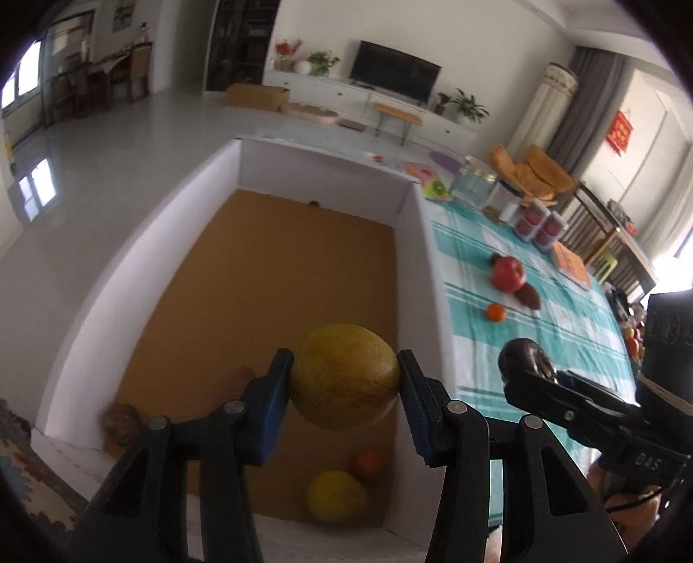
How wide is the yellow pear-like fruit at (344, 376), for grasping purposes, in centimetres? 4.2 centimetres.
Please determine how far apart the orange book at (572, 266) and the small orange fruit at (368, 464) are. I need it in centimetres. 83.3 centimetres.
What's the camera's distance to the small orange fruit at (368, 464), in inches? 7.7 inches.
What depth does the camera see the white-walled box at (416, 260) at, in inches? 12.3 inches.
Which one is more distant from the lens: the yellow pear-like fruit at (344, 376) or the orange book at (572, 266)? The orange book.
